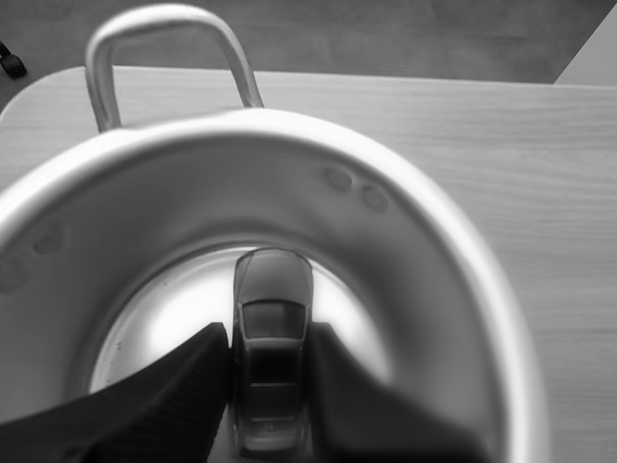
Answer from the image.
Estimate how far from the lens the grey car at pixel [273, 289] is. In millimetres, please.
107

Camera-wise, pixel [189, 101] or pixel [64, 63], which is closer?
pixel [189, 101]

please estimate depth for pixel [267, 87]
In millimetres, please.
234

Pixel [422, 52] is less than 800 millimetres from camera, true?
no

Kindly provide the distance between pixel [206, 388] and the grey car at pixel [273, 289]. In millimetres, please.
31

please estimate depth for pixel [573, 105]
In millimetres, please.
253

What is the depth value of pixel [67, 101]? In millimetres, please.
214

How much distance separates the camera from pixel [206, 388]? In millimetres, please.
95

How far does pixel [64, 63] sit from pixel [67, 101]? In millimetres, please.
1325

